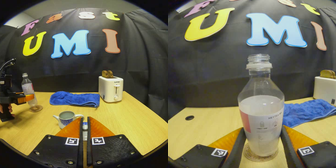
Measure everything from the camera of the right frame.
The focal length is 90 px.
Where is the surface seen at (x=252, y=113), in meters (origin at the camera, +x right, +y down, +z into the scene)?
(0.000, 0.037, 0.092)

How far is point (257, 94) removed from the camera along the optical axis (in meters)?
0.096

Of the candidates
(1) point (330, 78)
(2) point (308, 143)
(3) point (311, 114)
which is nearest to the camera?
(2) point (308, 143)

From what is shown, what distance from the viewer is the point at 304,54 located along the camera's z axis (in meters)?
0.466

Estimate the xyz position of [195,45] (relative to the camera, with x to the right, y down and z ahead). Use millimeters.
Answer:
(-332, -257, 391)

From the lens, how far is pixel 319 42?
46.3cm

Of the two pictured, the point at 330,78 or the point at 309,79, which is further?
the point at 309,79

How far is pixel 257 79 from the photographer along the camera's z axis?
102 millimetres

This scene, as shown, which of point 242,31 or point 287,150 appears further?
point 242,31

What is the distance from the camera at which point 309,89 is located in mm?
527

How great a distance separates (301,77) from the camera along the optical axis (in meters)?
0.498

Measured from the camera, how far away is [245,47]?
1.424 ft

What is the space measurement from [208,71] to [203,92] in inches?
5.27

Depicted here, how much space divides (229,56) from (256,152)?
46.4 cm

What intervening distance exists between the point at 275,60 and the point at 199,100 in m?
0.515

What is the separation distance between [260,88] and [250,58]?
0.044 meters

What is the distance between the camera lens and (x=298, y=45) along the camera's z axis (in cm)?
44.9

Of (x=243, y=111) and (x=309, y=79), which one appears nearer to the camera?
(x=243, y=111)

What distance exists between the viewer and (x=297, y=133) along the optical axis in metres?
0.091

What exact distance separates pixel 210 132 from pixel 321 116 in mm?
443

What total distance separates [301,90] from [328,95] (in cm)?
19.6

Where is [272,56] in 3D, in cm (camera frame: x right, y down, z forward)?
(11.0, -17.2, 45.8)

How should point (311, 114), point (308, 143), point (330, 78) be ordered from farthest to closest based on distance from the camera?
point (330, 78) → point (311, 114) → point (308, 143)
